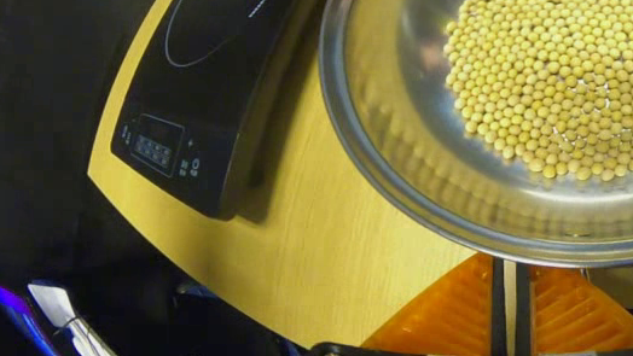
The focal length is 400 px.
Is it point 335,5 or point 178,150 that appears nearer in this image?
point 335,5

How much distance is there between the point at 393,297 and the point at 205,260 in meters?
0.21

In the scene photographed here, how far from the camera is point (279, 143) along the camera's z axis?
1.045 ft

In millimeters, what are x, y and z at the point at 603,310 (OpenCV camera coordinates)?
(70, 47, 80)

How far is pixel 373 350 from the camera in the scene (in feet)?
0.28

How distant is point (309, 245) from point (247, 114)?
0.11 m

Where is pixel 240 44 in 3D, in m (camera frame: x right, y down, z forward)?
(-0.068, -0.113, 0.296)

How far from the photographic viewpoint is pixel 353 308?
0.25 m

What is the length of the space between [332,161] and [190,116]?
13.3 centimetres

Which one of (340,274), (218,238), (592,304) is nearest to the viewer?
(592,304)

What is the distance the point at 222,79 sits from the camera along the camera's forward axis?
29.9 centimetres

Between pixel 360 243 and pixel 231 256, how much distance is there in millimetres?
144

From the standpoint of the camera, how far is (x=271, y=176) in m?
0.32

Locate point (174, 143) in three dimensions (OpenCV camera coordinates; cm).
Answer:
(-12.7, -2.5, 32.4)

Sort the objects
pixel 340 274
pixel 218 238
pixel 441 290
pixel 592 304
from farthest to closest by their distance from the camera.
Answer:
pixel 218 238 → pixel 340 274 → pixel 441 290 → pixel 592 304

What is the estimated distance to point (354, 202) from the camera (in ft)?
0.86

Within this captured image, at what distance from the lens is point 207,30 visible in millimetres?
339

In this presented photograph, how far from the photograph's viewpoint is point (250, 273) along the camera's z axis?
0.32 m

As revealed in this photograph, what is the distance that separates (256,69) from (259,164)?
92 mm

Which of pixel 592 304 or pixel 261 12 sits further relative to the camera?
pixel 261 12

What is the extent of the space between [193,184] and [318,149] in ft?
0.34

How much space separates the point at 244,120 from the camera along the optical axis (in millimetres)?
272

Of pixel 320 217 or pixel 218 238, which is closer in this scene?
pixel 320 217
